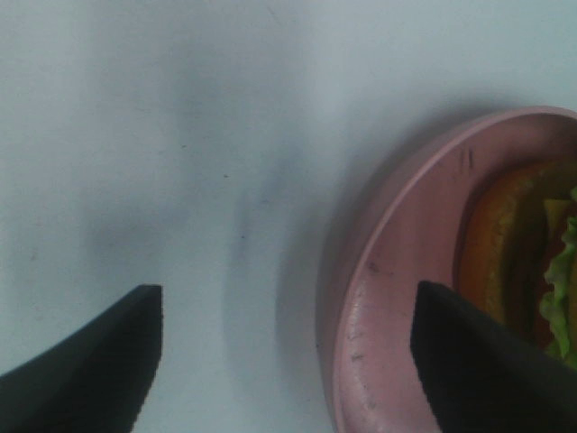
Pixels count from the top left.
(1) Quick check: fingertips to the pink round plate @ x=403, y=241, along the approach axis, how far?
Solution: 2.7in or so.
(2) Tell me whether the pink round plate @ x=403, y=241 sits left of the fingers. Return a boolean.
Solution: false
